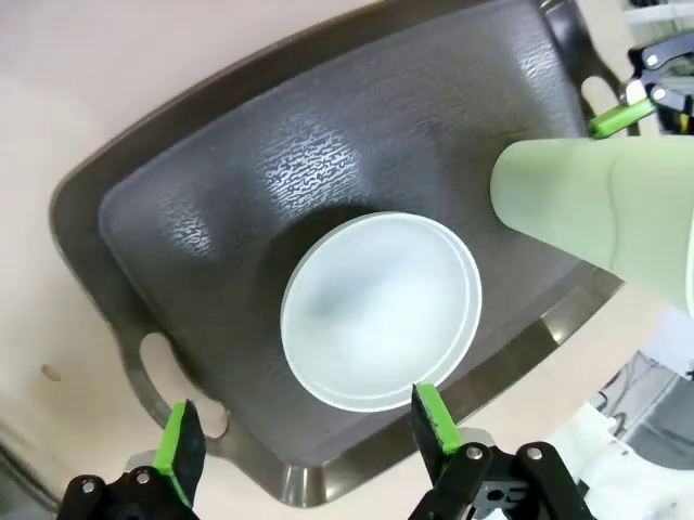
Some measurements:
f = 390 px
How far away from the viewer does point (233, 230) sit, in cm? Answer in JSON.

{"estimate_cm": 22.3}

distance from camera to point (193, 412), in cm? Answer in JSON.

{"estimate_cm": 12.6}

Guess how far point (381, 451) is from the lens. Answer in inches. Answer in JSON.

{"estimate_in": 11.2}

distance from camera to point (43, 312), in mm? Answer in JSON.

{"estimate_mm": 204}

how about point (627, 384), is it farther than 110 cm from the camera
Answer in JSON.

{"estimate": true}

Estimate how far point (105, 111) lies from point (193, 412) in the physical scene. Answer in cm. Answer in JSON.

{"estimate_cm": 17.1}

